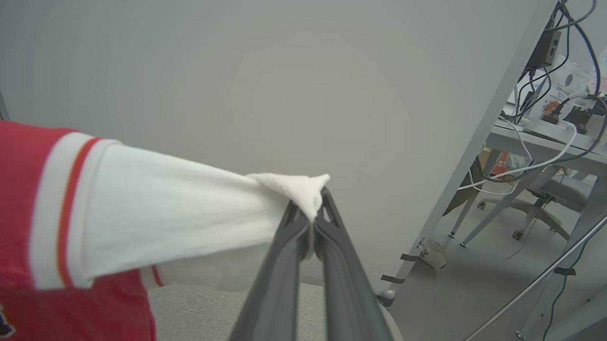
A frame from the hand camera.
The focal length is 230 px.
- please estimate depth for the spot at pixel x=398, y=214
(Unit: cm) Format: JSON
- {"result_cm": 59.8}
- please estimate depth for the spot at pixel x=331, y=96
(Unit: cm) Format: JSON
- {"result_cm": 49.3}
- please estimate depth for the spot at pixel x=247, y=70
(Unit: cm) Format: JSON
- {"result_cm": 49.0}
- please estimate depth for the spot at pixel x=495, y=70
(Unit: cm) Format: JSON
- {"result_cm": 43.9}
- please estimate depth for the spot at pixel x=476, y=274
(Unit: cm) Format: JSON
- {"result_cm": 123.4}
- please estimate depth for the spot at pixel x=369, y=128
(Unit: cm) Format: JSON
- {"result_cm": 51.2}
